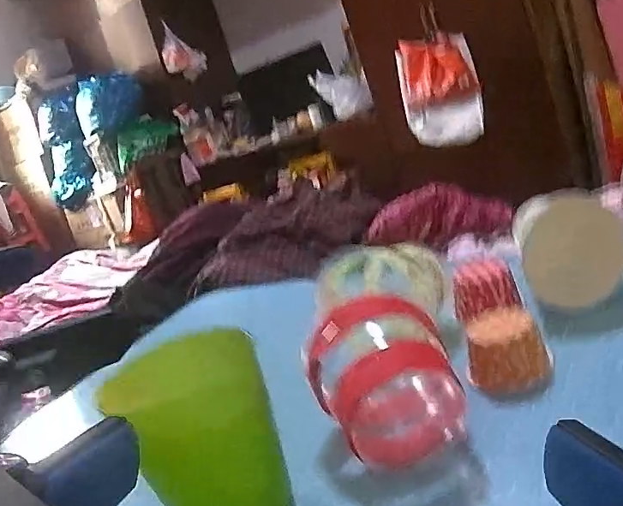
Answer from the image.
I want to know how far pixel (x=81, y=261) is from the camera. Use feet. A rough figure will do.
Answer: Roughly 8 feet.
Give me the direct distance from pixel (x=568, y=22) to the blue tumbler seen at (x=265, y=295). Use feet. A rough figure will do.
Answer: Not in this picture.
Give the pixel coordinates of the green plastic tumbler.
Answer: (x=210, y=430)
